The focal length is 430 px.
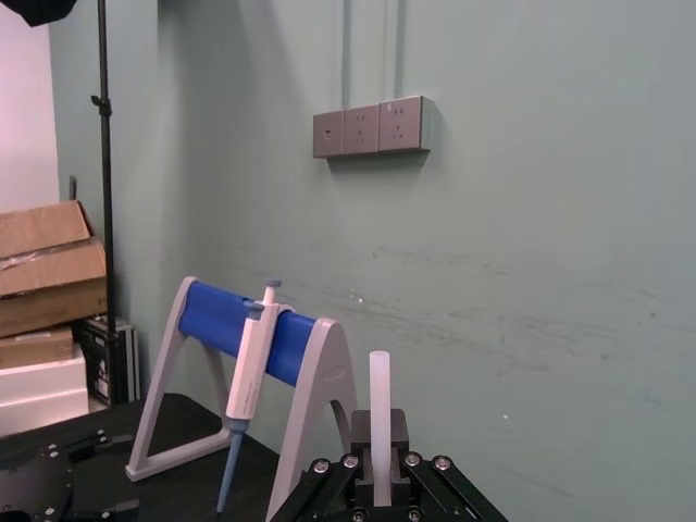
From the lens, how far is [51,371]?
1457mm

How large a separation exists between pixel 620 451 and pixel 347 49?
82.3 centimetres

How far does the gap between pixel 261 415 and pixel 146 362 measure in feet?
2.39

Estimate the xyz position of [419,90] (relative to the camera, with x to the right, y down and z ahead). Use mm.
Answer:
(117, -310, 745)

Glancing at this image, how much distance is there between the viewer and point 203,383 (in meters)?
1.37

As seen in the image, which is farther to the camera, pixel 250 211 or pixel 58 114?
pixel 58 114

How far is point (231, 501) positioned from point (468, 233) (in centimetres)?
52.1

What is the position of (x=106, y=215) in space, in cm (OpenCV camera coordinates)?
(-59.9, -12.7, 103.5)

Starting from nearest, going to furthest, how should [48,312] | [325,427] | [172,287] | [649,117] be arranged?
[649,117]
[325,427]
[172,287]
[48,312]

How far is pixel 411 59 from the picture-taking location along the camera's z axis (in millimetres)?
749

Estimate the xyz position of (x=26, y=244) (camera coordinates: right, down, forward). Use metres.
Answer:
(-1.148, -0.084, 1.495)

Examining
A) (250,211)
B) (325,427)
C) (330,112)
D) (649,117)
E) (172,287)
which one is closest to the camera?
(649,117)

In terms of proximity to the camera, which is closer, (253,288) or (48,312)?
(253,288)

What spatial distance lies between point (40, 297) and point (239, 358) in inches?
58.57

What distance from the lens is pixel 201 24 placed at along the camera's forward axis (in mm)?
1180

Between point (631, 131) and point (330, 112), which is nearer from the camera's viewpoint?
point (631, 131)

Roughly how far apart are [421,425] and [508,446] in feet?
0.54

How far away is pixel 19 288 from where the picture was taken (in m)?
1.46

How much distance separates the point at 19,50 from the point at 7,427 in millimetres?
1707

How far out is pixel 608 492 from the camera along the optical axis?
0.59 meters

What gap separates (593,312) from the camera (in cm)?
58.8

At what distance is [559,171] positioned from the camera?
1.984ft

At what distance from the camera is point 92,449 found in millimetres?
424
